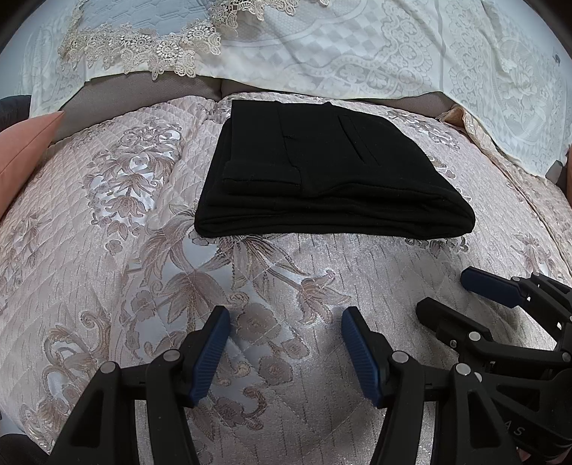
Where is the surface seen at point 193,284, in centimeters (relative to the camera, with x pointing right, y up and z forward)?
(-5.5, -3.1, 12.8)

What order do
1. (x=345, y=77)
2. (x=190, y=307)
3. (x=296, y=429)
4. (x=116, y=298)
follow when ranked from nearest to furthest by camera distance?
(x=296, y=429), (x=190, y=307), (x=116, y=298), (x=345, y=77)

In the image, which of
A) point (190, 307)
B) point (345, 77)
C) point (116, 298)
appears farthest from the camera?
point (345, 77)

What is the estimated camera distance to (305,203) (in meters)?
0.14

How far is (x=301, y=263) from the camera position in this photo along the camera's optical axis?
0.14 meters

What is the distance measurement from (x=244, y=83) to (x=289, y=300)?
438mm

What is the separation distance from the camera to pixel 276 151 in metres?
0.19

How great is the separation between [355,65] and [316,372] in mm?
483

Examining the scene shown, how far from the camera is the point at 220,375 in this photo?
9.3 centimetres

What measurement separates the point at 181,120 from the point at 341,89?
0.30 meters

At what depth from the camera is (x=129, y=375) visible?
0.190 ft

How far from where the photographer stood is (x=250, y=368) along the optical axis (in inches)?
3.82

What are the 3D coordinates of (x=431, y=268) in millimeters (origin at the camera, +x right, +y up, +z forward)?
(105, -24, 141)

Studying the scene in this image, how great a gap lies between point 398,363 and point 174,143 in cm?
34.3

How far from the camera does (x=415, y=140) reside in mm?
292

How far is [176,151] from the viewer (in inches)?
10.70

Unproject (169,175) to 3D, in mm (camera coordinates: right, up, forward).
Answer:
(-134, 68, 239)

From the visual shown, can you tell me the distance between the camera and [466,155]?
29.4cm

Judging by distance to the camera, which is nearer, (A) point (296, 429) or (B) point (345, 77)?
(A) point (296, 429)

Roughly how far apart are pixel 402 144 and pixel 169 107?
41.1cm

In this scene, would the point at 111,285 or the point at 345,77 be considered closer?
the point at 111,285

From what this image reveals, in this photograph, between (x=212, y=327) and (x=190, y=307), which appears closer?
(x=212, y=327)

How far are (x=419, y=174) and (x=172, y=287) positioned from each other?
0.689 feet
